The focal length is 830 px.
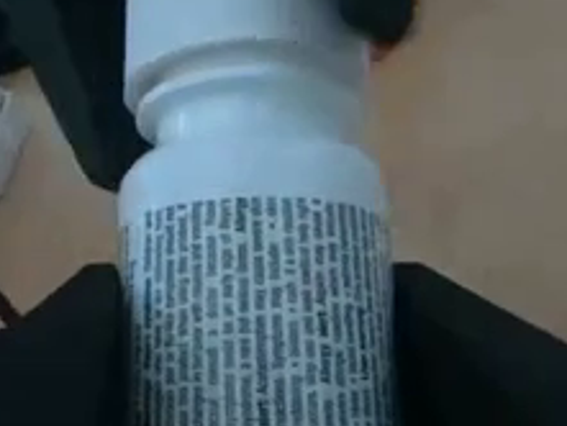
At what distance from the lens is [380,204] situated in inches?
4.06

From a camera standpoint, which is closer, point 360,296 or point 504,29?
point 360,296

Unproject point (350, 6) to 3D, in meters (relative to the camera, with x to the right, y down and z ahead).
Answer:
(0.007, -0.024, 0.095)

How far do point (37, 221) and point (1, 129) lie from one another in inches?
2.72

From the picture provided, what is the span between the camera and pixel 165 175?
96 millimetres

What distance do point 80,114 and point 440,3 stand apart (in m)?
0.36

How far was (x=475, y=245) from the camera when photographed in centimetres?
32.5

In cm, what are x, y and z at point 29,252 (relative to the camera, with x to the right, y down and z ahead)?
(-12.8, 2.0, 40.9)

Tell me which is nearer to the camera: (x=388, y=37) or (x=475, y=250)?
(x=388, y=37)

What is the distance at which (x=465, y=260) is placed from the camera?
32.1cm

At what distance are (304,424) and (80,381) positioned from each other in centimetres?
2.4

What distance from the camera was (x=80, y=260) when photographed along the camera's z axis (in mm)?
392

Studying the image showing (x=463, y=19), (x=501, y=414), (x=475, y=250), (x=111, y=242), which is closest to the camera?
(x=501, y=414)

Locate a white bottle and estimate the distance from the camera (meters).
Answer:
[257, 257], 0.091 meters

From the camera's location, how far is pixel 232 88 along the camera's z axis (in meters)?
0.10

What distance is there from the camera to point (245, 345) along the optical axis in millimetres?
89

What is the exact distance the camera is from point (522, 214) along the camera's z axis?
0.33 metres
